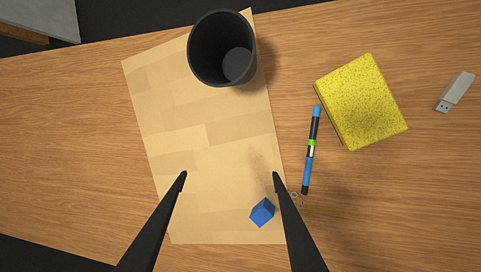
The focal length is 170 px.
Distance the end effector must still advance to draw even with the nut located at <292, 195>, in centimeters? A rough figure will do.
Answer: 6 cm
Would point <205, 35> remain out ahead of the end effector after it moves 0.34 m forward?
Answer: No
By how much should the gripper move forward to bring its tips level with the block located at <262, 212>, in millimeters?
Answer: 40 mm
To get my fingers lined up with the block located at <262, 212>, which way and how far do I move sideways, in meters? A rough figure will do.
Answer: Right: 0.04 m
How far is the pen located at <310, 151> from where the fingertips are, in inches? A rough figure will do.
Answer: 6 in
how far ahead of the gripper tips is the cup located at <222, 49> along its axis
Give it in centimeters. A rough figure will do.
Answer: 17 cm
